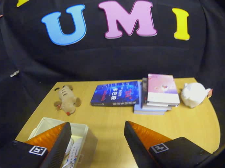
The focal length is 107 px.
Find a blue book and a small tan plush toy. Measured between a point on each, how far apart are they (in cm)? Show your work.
Blue book: at (115, 93), depth ≈ 58.0 cm
Small tan plush toy: at (66, 100), depth ≈ 60.2 cm
Difference across the image ≈ 28.3 cm
Depth difference = 60.2 - 58.0 = 2.2 cm
Total distance = √(difference across the image² + depth difference²) = √(28.3² + 2.2²) = 28.4 cm
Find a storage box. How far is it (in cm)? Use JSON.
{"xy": [86, 143], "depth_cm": 28.4}
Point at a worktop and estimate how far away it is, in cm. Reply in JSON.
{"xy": [114, 123], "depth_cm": 46.6}
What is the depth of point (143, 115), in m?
0.47
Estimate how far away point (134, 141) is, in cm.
9.6
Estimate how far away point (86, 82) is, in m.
0.84
